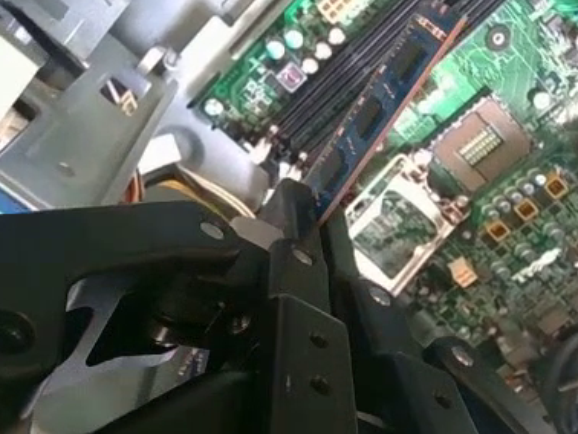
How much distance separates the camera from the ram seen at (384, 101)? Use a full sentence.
The ram seen at (384, 101) is at a depth of 14.2 cm.
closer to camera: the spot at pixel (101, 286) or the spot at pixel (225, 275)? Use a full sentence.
The spot at pixel (101, 286) and the spot at pixel (225, 275) differ in depth, and the closer of them is the spot at pixel (101, 286).
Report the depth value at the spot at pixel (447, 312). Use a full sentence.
The depth at the spot at pixel (447, 312) is 36.3 cm.
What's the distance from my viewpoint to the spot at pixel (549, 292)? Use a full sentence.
The z-distance from the camera to the spot at pixel (549, 292) is 35.7 cm.
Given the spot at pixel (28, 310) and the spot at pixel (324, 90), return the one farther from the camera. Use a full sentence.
From the camera's viewpoint, the farther of the spot at pixel (28, 310) and the spot at pixel (324, 90) is the spot at pixel (324, 90).
